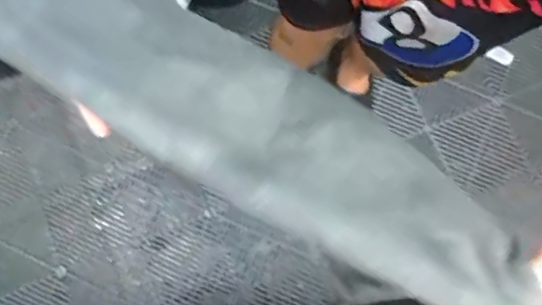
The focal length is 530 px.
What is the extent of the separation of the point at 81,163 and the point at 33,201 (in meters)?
0.16

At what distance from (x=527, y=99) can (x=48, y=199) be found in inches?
50.07

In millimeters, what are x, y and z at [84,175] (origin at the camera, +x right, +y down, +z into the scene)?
(-486, 60, 1323)

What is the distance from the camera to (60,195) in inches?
51.53

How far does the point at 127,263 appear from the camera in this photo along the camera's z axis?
51.72 inches

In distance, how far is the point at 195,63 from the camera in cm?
37.0

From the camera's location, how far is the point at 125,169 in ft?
4.37

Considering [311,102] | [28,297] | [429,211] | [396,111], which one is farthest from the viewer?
[396,111]

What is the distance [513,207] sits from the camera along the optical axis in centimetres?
141.7

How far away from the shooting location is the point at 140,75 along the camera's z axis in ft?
1.11

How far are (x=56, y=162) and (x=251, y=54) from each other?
1.07 metres

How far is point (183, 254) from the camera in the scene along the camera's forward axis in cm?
129.7

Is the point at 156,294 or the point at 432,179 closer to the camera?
the point at 432,179

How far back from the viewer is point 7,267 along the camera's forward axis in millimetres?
1261

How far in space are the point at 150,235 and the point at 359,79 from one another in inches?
25.59

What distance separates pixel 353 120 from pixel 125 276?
3.494 feet

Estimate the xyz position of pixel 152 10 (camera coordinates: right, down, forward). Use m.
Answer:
(-0.088, -0.105, 0.378)

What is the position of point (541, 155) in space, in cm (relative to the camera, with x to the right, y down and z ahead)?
(66.7, 0.1, 145.5)

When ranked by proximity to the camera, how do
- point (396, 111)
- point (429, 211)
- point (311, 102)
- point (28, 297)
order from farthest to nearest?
point (396, 111), point (28, 297), point (311, 102), point (429, 211)

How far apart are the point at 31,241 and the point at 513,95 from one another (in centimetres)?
130.5

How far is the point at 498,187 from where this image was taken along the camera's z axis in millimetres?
1434

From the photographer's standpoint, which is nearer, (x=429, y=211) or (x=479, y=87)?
(x=429, y=211)

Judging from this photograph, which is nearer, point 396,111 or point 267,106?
point 267,106
